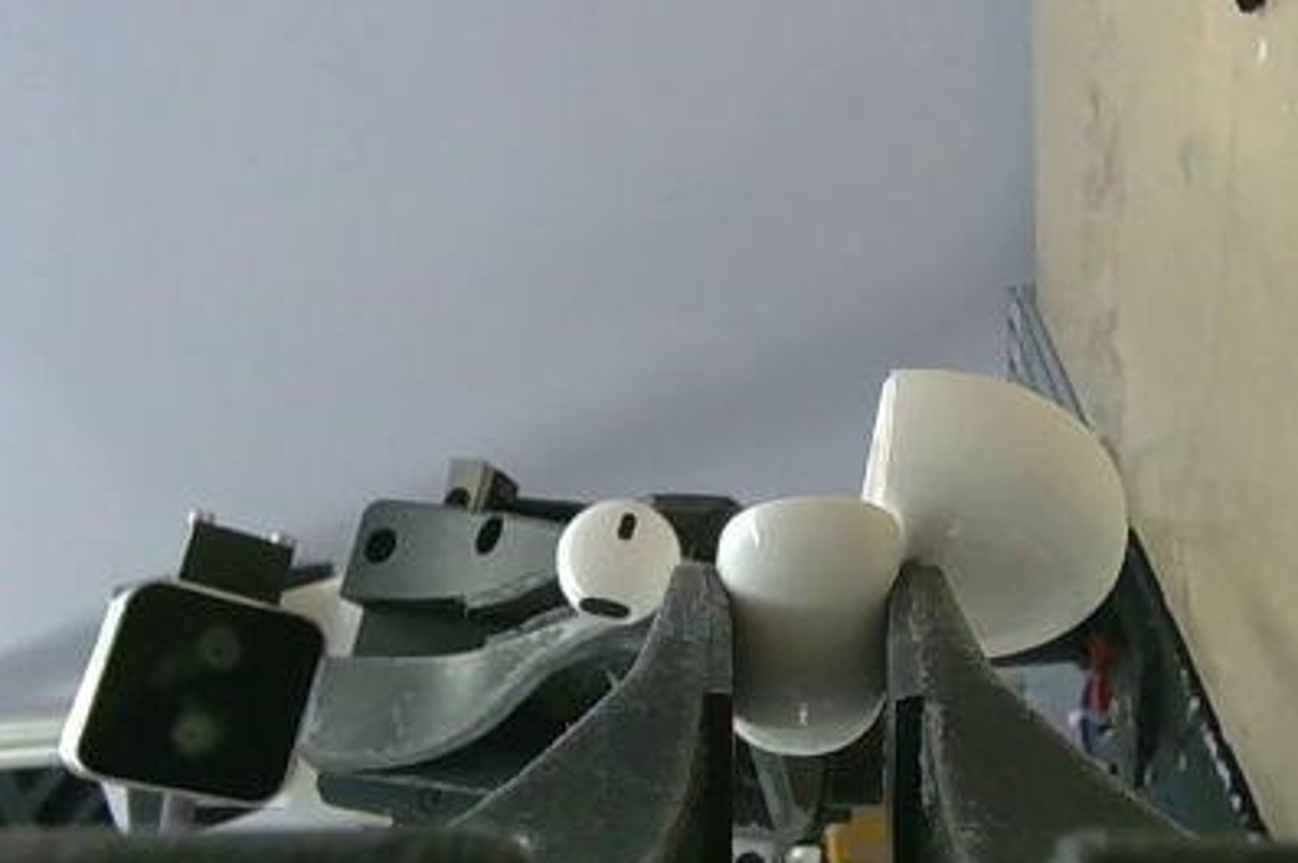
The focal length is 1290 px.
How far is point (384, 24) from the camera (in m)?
0.76
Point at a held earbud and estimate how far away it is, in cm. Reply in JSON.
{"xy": [619, 557], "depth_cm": 16.6}
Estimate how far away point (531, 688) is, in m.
0.21
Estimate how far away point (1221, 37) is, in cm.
37.8
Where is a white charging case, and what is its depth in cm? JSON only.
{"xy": [812, 616], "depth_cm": 13.4}
